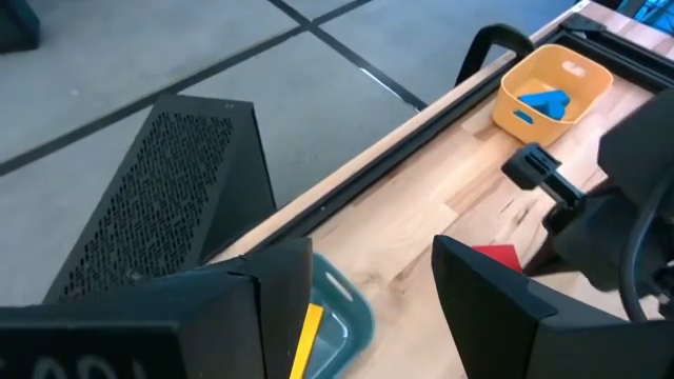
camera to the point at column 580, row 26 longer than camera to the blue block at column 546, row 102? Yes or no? yes
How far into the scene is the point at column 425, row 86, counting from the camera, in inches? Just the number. 68.5
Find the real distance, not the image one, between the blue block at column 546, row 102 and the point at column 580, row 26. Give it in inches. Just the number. 9.7
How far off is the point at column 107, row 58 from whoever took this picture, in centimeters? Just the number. 176.7
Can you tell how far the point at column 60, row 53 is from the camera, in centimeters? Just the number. 176.7
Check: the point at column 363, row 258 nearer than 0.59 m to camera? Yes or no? yes
